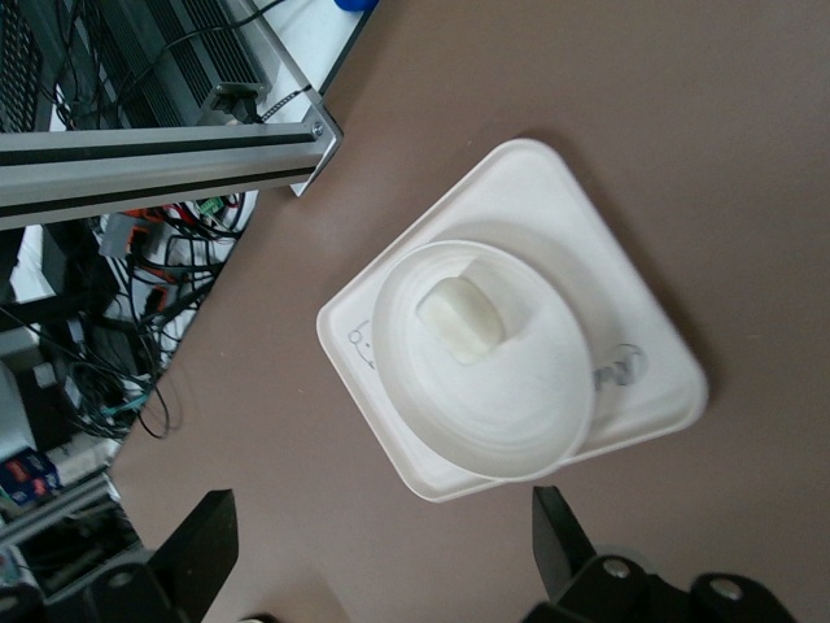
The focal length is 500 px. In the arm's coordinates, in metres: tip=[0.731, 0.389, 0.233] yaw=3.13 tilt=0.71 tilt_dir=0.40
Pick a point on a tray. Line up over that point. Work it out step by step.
Tray: pixel (634, 338)
Where the gripper would land: (613, 302)
Offset right in the picture ≈ 0.016 m
Offset up in the picture ≈ -0.023 m
Picture right, in the arm's axes = (cos(yaw), sin(yaw)) = (cos(3.13), sin(3.13)) = (-1.000, 0.012)
Picture up, in the arm's axes = (-sin(yaw), cos(yaw)) = (-0.012, -1.000)
Move = offset right · picture right + offset up · picture up = 0.016 · (-1.000, 0.012) + (-0.023) · (-0.012, -1.000) = (-0.016, 0.023) m
Target = tip + move = (0.731, 0.389) + (-0.016, 0.023) = (0.715, 0.412) m
Length of the move = √((-0.016)² + 0.023²) = 0.028 m
Lined up before moving (within 0.02 m)? 0.028 ≥ 0.02, so no
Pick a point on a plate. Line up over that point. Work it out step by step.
Plate: pixel (520, 417)
Where the gripper would land: (613, 302)
Offset right in the picture ≈ -0.058 m
Offset up in the picture ≈ -0.111 m
Picture right, in the arm's axes = (cos(yaw), sin(yaw)) = (cos(3.13), sin(3.13)) = (-1.000, 0.012)
Picture up, in the arm's axes = (-sin(yaw), cos(yaw)) = (-0.012, -1.000)
Move = offset right · picture right + offset up · picture up = -0.058 · (-1.000, 0.012) + (-0.111) · (-0.012, -1.000) = (0.059, 0.110) m
Target = tip + move = (0.731, 0.389) + (0.059, 0.110) = (0.790, 0.499) m
Length of the move = √(0.059² + 0.110²) = 0.125 m
Lined up before moving (within 0.02 m)? 0.125 ≥ 0.02, so no
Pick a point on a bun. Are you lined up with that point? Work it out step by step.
Bun: pixel (459, 321)
Where the gripper would land: (613, 302)
Offset right in the picture ≈ -0.107 m
Offset up in the picture ≈ -0.033 m
Picture right, in the arm's axes = (cos(yaw), sin(yaw)) = (cos(3.13), sin(3.13)) = (-1.000, 0.012)
Picture up, in the arm's axes = (-sin(yaw), cos(yaw)) = (-0.012, -1.000)
Move = offset right · picture right + offset up · picture up = -0.107 · (-1.000, 0.012) + (-0.033) · (-0.012, -1.000) = (0.107, 0.032) m
Target = tip + move = (0.731, 0.389) + (0.107, 0.032) = (0.838, 0.421) m
Length of the move = √(0.107² + 0.032²) = 0.112 m
Lined up (within 0.02 m)? 0.112 ≥ 0.02, so no
